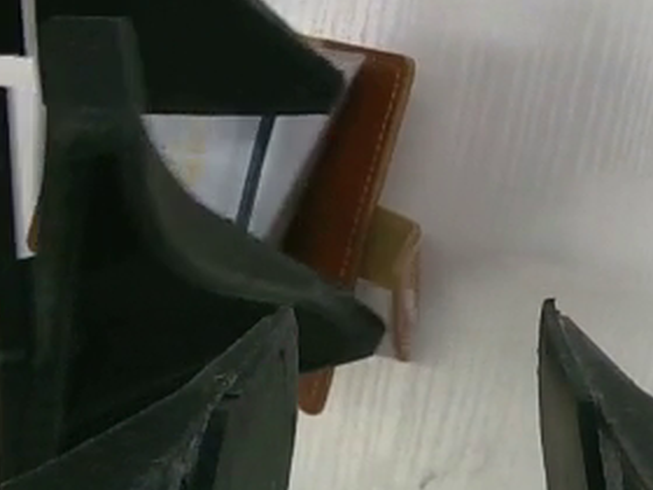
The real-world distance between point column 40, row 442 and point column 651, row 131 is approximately 19.0 cm.
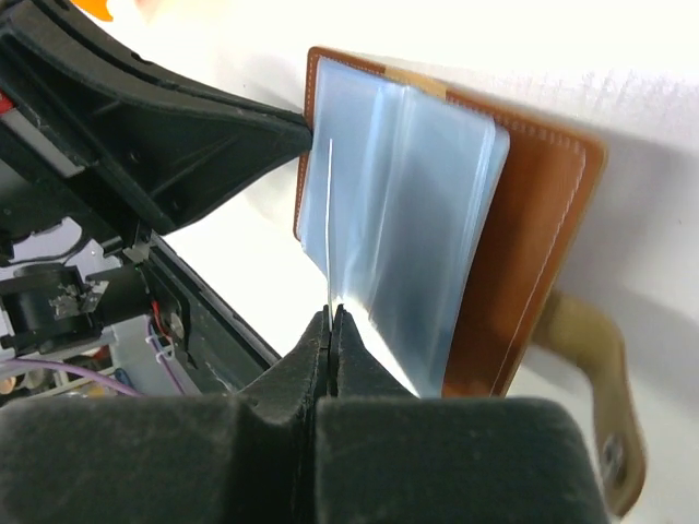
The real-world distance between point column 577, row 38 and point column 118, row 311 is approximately 49.1 cm.
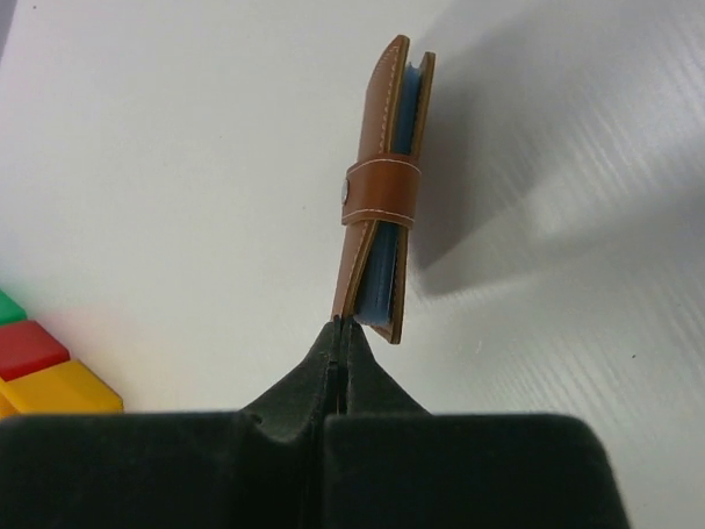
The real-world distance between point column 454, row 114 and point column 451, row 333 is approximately 10.5 cm.
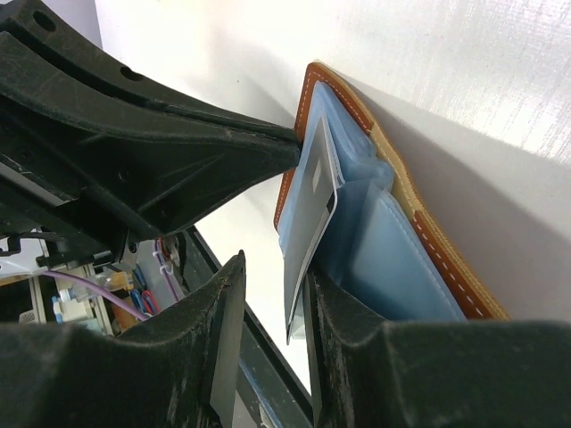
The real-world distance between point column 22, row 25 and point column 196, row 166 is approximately 7.6 cm.
